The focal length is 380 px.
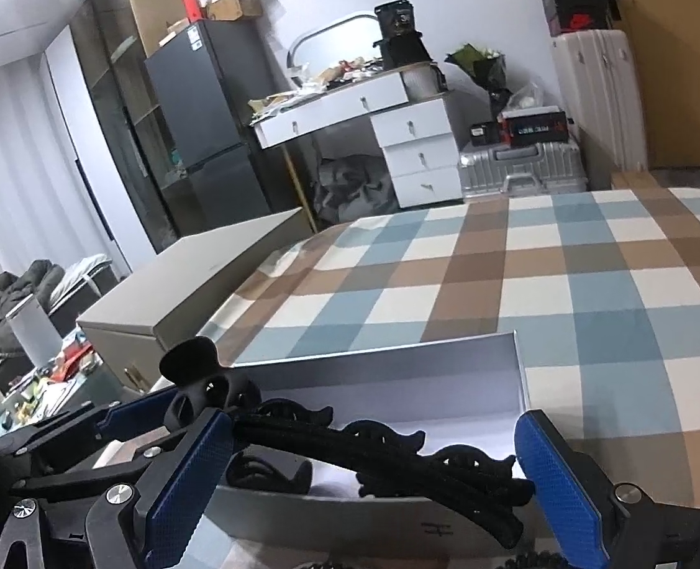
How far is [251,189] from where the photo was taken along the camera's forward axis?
6.652 ft

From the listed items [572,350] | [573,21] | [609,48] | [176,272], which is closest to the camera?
[572,350]

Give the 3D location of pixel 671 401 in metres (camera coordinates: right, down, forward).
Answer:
(0.197, 0.070, 0.166)

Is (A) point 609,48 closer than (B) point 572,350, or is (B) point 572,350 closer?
(B) point 572,350

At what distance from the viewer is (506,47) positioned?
153.1 cm

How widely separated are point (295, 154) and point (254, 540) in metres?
2.09

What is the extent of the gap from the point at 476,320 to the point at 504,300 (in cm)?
3.7

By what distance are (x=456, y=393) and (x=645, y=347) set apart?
0.15 m

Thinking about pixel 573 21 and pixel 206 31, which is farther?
pixel 206 31

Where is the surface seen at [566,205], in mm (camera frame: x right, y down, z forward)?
(296, -113, 460)

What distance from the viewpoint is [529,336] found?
0.890 ft

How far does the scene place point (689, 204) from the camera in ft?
1.16

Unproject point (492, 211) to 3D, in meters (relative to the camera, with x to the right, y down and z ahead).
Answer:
(0.204, -0.107, 0.520)

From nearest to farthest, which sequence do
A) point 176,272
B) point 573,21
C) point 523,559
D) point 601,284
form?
1. point 523,559
2. point 601,284
3. point 176,272
4. point 573,21

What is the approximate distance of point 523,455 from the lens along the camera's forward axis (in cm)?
9.8

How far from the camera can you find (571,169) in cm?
117.2

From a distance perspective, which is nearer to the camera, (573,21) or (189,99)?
(573,21)

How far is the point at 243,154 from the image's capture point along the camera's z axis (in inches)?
75.94

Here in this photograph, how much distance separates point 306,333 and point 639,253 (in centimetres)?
35.7

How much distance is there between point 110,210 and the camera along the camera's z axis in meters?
2.67

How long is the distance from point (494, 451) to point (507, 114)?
1.33m

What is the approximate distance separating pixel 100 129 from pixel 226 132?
1326 mm

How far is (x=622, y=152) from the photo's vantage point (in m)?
1.19
